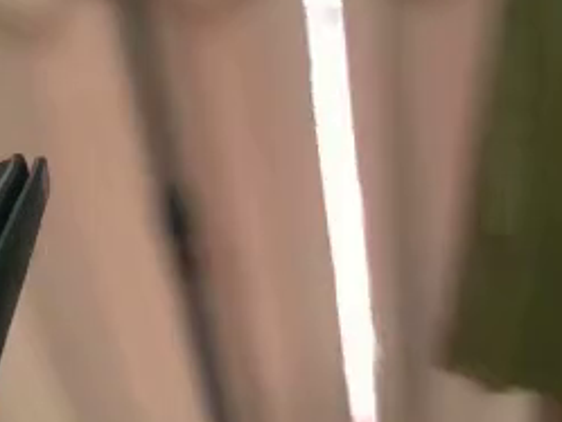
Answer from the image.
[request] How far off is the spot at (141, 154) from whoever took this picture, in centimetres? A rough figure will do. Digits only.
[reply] 73
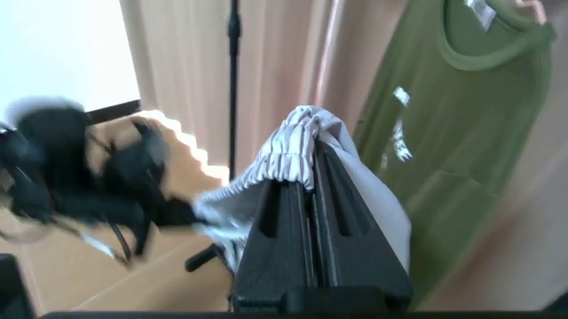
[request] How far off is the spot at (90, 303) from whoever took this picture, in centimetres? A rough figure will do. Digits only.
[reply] 92
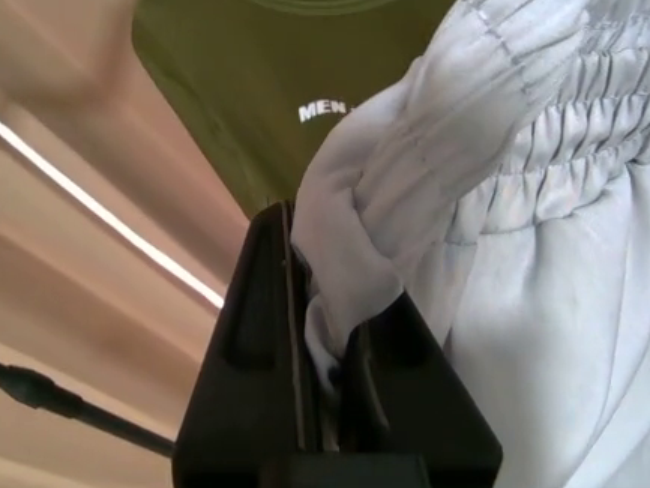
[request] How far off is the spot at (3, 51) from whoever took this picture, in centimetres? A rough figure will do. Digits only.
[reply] 43
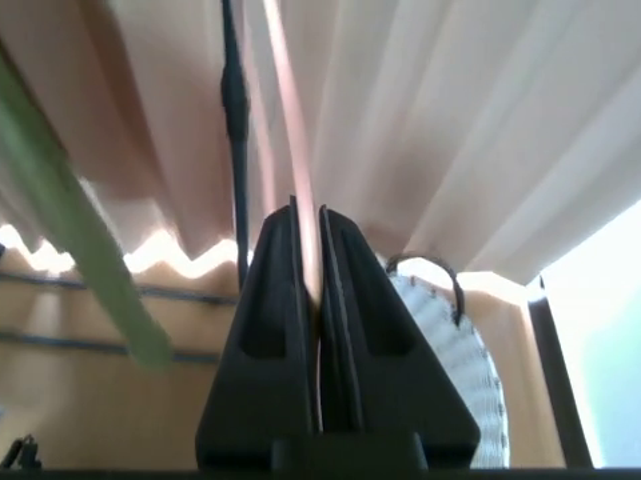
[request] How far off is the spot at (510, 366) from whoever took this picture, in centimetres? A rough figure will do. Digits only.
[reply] 116
